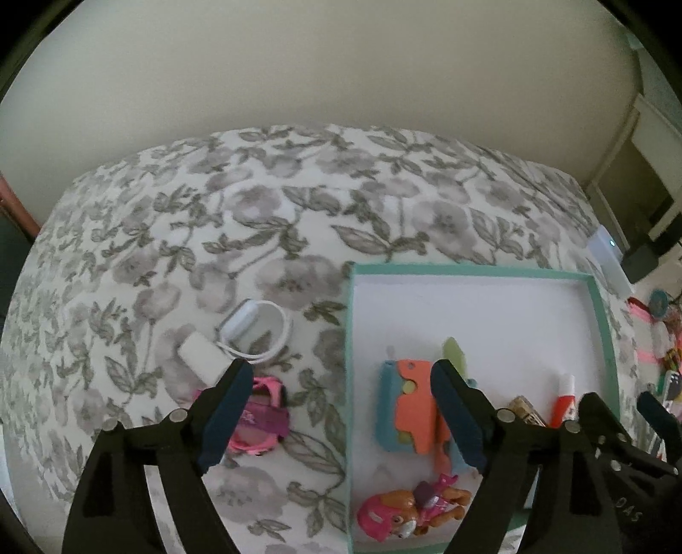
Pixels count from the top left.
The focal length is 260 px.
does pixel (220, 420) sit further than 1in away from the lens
yes
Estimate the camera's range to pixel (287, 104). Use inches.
That's 13.8in.
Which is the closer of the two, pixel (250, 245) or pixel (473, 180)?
It's pixel (250, 245).
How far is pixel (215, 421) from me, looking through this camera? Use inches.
2.7in.
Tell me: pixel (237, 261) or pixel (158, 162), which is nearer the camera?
Pixel (237, 261) sits closer.
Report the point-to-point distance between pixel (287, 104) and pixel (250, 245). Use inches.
Straight line: 11.2in.
